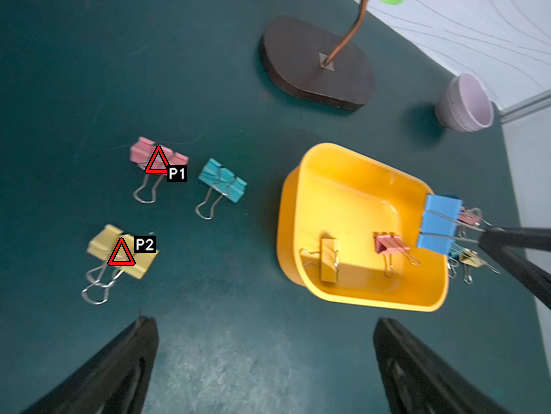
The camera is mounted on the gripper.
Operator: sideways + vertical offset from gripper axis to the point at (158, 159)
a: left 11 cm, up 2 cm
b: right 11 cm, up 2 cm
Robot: a
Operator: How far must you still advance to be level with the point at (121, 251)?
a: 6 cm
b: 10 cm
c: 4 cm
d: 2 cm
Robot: b
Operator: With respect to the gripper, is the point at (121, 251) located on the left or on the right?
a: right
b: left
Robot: b
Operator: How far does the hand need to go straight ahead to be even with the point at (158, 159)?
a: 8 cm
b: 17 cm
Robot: b
